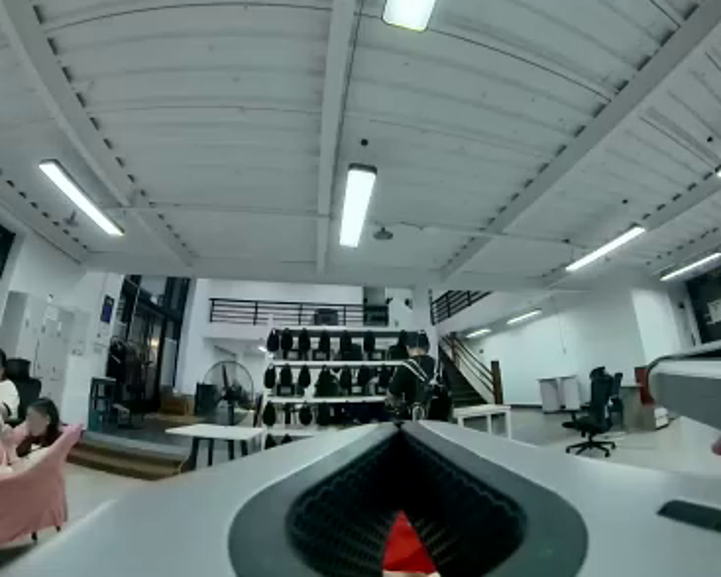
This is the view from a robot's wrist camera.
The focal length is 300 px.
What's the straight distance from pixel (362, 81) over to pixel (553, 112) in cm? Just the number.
139

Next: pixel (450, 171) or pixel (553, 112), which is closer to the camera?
pixel (553, 112)

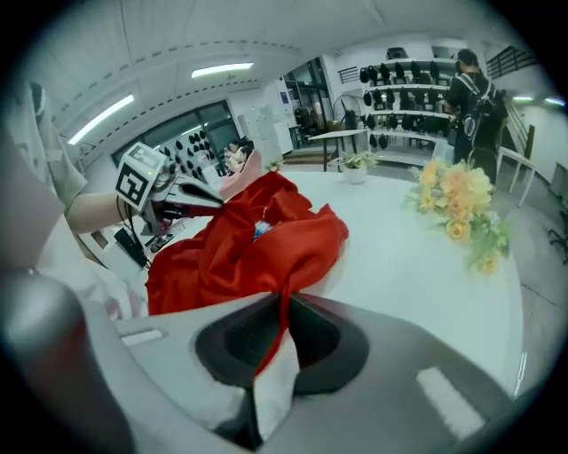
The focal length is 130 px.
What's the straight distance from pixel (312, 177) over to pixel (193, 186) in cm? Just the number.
35

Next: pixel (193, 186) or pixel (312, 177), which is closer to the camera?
pixel (193, 186)

